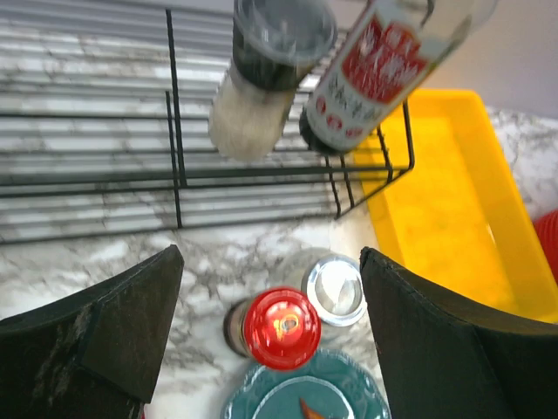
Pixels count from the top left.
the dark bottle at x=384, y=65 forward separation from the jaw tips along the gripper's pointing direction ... 133 millimetres
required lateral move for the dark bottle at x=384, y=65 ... right
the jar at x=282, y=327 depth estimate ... 275 millimetres
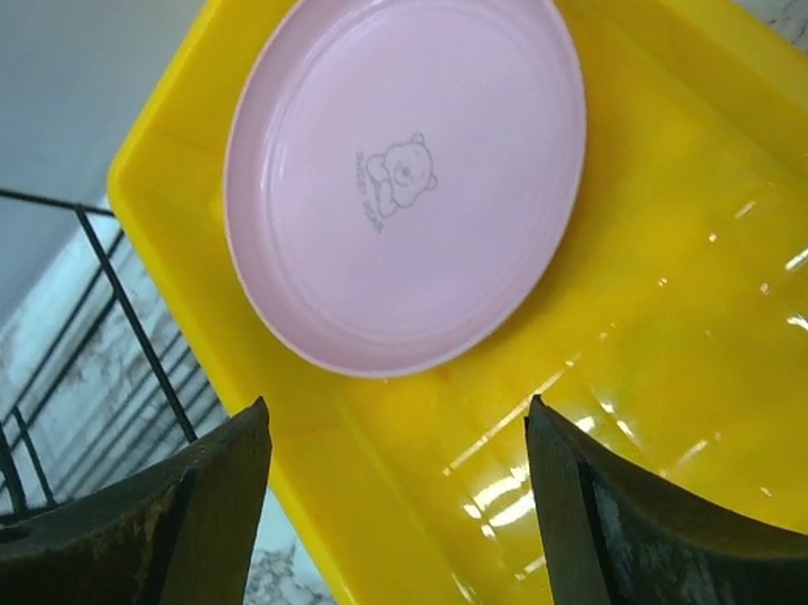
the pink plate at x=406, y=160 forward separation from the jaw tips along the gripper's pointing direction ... 182 millimetres
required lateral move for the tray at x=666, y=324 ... right
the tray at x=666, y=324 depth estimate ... 243 millimetres
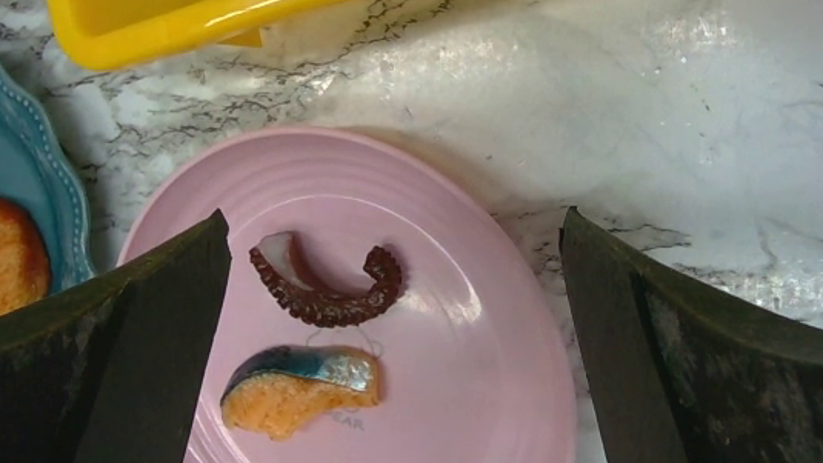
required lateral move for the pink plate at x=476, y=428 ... right
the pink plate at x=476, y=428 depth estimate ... 237 millimetres
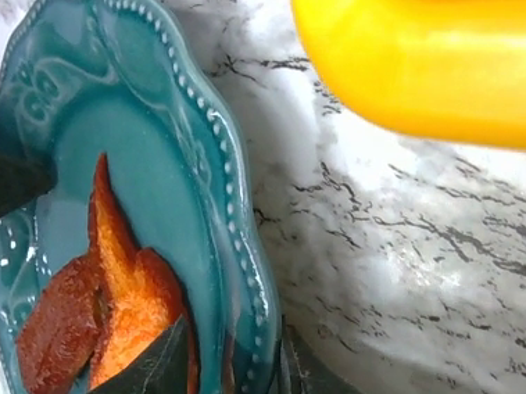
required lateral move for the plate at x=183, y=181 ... left
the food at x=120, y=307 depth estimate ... 181 millimetres
